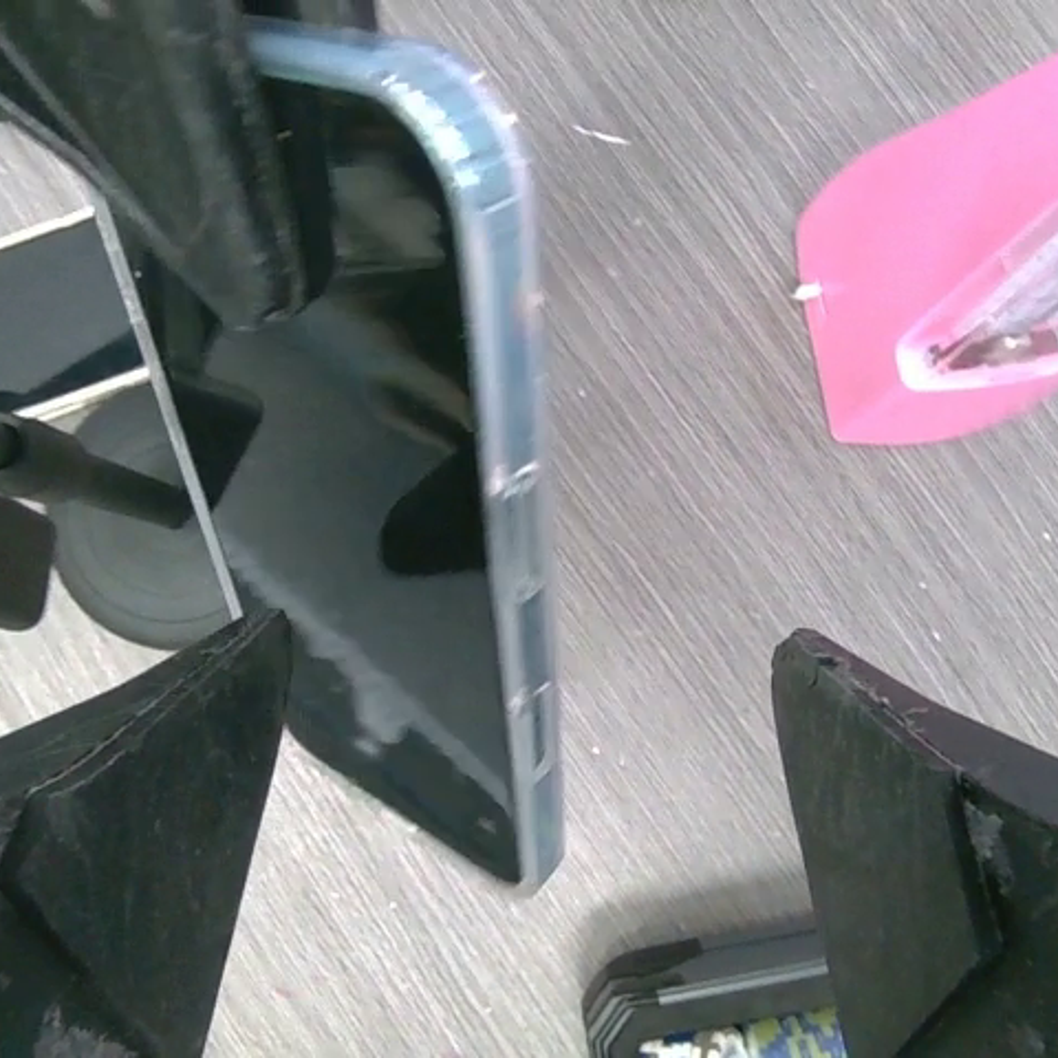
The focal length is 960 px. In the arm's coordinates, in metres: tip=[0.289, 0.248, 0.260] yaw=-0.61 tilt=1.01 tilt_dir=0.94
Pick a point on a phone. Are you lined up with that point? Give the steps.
Phone: at (380, 505)
Spot straight below the gripper: (525, 639)
Gap right in the image ≈ -0.022 m
Gap up in the image ≈ 0.019 m
Image right, in the arm's axes = (cos(yaw), sin(yaw)) = (cos(-0.61), sin(-0.61)) = (0.820, -0.573)
Image up, in the arm's axes = (-sin(yaw), cos(yaw)) = (0.573, 0.820)
Move = gap right · image right + gap up · image up = -0.022 · (0.820, -0.573) + 0.019 · (0.573, 0.820) = (-0.007, 0.028) m
Goal = tip + move = (0.289, 0.248) + (-0.007, 0.028) = (0.282, 0.276) m
Length of the move = √((-0.007)² + 0.028²) = 0.029 m
Lined up (within 0.02 m)? 0.029 ≥ 0.02, so no
